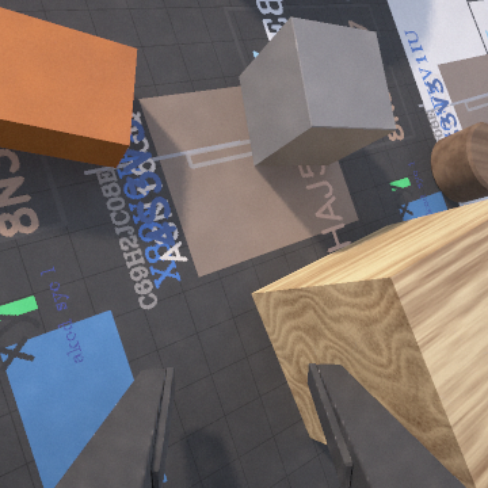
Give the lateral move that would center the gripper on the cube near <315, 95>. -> 2.8cm right
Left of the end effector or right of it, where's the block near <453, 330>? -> right
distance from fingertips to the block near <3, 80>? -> approx. 11.3cm
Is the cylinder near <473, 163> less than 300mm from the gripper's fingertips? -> yep
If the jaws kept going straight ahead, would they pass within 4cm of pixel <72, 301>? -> nope
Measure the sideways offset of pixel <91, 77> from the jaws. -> 4.7cm left
